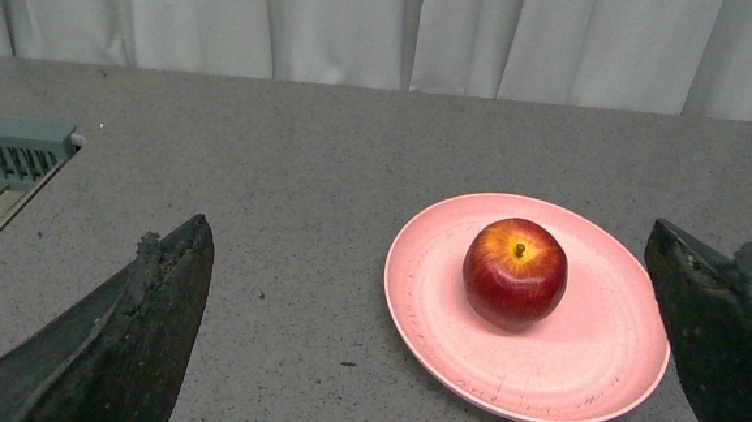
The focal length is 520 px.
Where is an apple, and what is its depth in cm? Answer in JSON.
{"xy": [515, 270], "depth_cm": 37.8}
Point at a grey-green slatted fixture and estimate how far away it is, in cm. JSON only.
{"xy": [7, 151], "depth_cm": 60.6}
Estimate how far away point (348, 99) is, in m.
0.714
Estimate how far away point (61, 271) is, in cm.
43.9
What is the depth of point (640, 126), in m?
0.707
